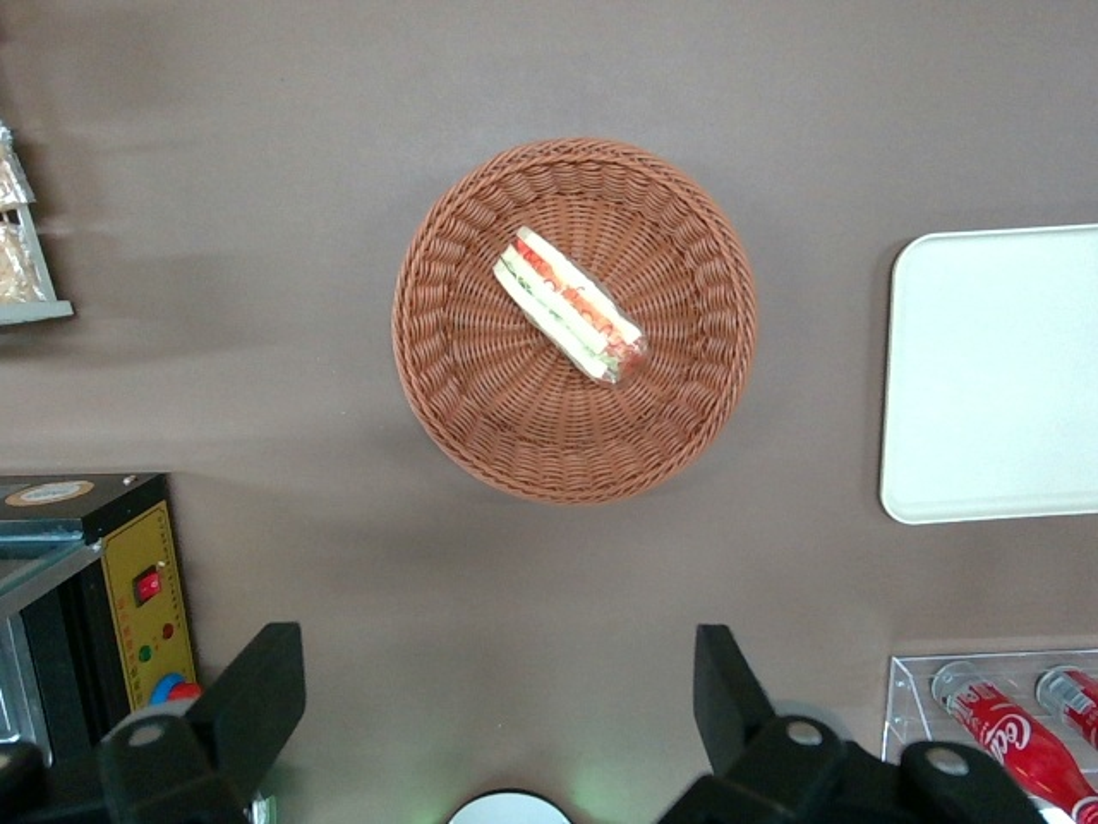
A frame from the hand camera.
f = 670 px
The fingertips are 44.5 centimeters off the tabletop.
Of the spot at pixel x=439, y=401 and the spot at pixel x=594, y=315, the spot at pixel x=439, y=401 is lower.
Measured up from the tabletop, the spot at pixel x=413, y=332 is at 4.8 centimeters.
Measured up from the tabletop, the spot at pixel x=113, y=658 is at 12.0 centimeters.
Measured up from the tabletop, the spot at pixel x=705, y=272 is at 3.0 centimeters.
